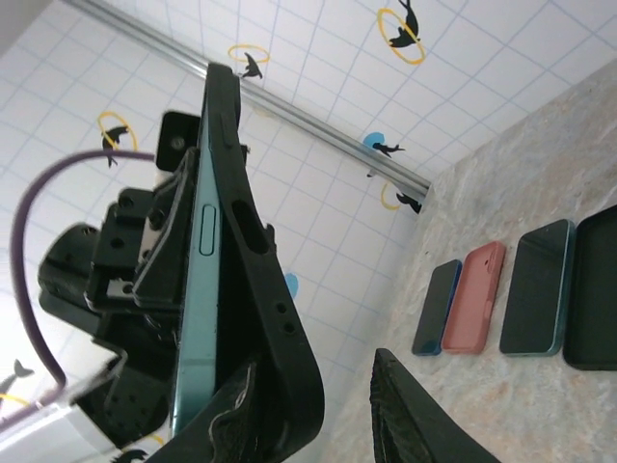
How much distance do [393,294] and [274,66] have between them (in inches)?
20.76

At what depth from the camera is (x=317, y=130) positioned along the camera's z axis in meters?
0.879

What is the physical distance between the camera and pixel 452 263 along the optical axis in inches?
22.40

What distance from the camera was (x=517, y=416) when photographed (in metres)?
0.339

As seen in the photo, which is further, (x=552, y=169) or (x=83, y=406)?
(x=552, y=169)

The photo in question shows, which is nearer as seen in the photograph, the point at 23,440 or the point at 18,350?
the point at 23,440

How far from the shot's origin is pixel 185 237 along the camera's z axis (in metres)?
0.168

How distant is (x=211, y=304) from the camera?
0.085 meters

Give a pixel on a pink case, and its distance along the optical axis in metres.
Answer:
(472, 294), 0.488 metres

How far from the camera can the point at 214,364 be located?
0.255 ft

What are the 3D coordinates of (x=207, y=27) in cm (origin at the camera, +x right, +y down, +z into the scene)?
(-21.1, -41.3, 75.5)

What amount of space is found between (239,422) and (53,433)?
317 millimetres

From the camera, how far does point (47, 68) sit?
2.597ft

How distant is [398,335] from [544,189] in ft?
1.065

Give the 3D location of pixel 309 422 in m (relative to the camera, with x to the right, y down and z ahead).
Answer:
(0.000, 0.039, 0.078)

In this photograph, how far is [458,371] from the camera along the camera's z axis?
44.9 centimetres

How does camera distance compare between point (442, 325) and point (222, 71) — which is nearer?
point (222, 71)

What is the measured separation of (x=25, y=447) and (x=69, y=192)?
23.07 inches
